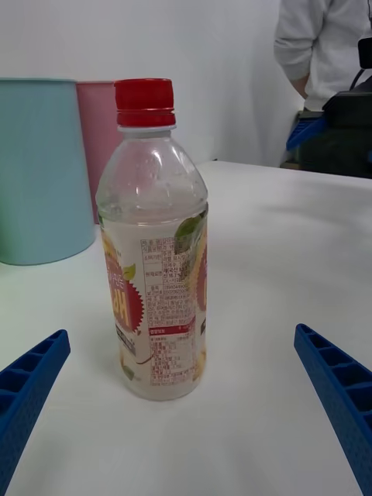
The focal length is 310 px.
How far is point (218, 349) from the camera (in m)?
0.268
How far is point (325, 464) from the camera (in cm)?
18.0
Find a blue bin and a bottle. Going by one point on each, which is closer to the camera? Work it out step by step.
Blue bin: pixel (42, 170), depth ≈ 36.6 cm
Bottle: pixel (156, 249), depth ≈ 16.9 cm
Compare the depths: 16.9 < 36.6
Closer: bottle
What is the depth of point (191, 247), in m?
0.179
